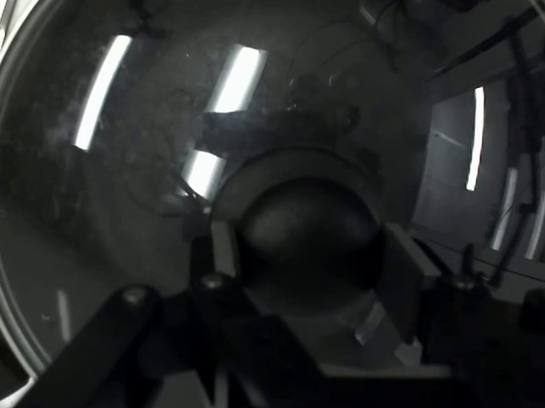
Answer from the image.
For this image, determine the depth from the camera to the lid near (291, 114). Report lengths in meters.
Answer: 0.212m
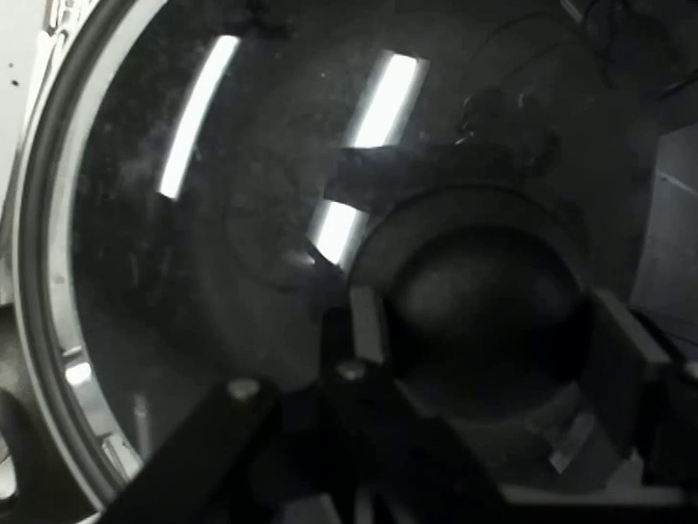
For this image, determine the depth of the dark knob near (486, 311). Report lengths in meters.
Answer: 0.168m
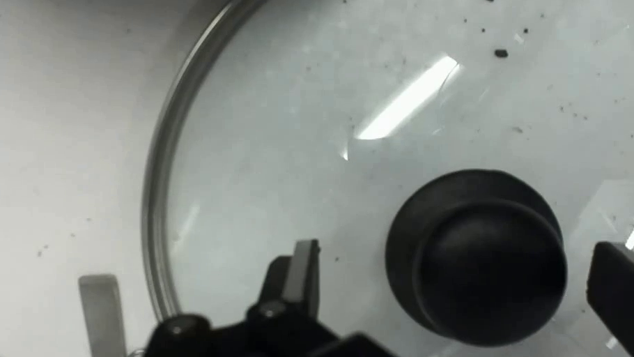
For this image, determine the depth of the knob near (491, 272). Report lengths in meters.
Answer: 0.162m
